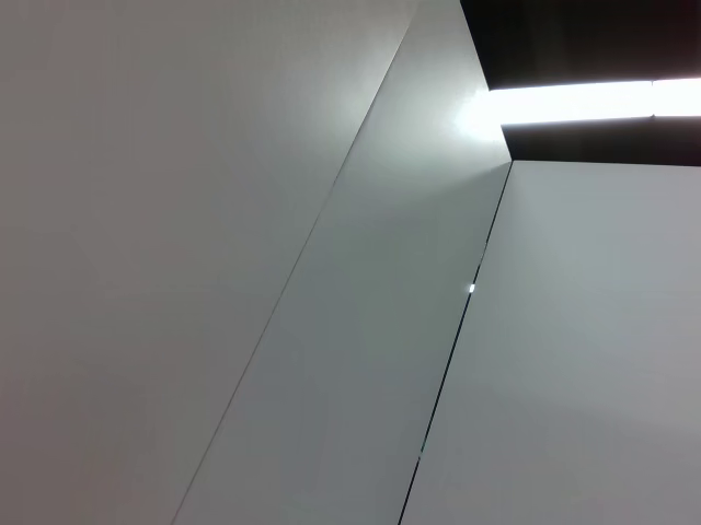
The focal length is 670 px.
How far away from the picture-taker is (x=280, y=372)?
0.635 metres

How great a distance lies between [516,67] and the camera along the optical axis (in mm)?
3311

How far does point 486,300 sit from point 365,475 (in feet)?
1.170

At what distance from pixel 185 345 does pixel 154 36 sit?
0.769ft

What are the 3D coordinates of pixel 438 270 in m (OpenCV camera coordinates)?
(0.134, 0.007, 0.931)

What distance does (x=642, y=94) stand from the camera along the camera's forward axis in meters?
2.990

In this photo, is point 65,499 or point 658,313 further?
point 658,313

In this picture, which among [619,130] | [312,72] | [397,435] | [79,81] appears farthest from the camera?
[619,130]

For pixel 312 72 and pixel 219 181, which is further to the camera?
pixel 312 72

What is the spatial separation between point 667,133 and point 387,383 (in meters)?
2.817

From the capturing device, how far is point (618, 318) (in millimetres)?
922

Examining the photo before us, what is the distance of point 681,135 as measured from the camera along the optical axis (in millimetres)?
3078

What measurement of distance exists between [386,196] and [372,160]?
0.172 feet

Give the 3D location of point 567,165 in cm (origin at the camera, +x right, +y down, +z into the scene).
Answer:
(37.3, -16.6, 111.4)

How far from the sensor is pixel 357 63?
0.726 meters

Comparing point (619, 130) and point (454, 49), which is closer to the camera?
point (454, 49)

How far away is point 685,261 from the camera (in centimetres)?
94.0

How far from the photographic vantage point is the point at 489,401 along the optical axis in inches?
36.02

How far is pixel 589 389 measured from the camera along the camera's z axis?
2.880ft

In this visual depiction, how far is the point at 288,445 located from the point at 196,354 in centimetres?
16.6

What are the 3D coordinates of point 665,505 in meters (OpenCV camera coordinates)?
(0.368, 0.276, 0.770)

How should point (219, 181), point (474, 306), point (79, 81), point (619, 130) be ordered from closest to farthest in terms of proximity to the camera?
point (79, 81), point (219, 181), point (474, 306), point (619, 130)

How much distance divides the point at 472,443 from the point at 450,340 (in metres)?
0.156
